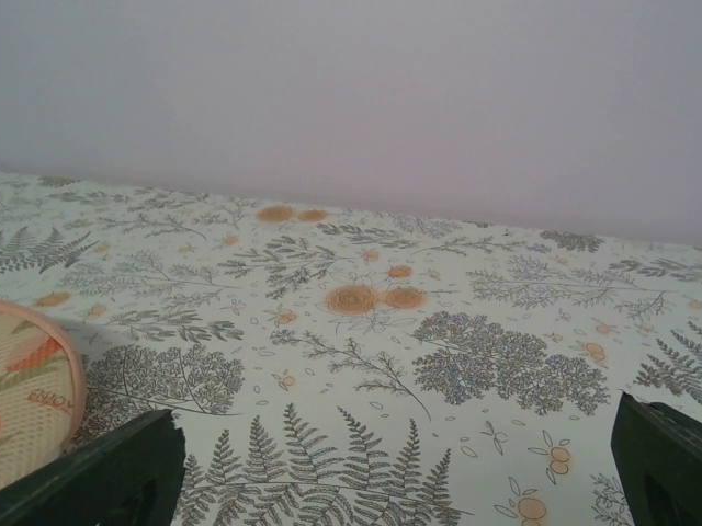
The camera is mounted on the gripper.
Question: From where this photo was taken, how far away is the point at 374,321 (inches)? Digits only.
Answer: 13.5

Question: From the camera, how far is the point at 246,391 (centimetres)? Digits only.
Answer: 29.0

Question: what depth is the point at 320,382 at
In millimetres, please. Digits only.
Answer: 293

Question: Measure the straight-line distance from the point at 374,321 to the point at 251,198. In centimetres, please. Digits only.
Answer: 26.6

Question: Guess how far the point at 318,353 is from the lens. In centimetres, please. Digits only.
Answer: 31.6

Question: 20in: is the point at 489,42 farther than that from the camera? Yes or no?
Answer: no

